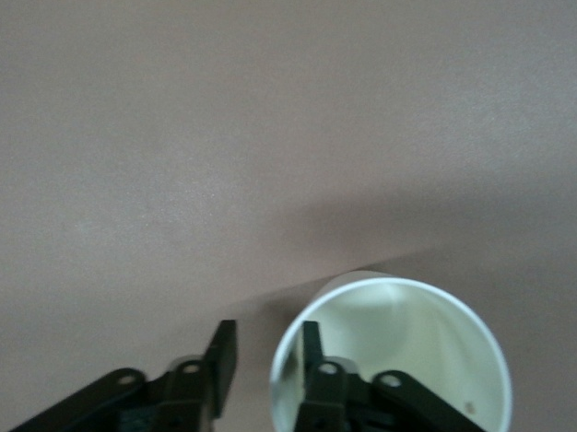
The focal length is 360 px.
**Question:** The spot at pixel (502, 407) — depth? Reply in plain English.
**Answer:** The distance from the camera to the spot at pixel (502, 407) is 12.8 centimetres.

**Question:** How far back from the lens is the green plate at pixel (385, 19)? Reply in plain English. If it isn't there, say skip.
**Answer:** skip

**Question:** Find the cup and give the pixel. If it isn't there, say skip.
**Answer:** (426, 344)

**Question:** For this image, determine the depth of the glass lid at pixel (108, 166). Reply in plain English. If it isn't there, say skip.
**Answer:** skip

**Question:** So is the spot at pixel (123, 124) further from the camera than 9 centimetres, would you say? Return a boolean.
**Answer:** true

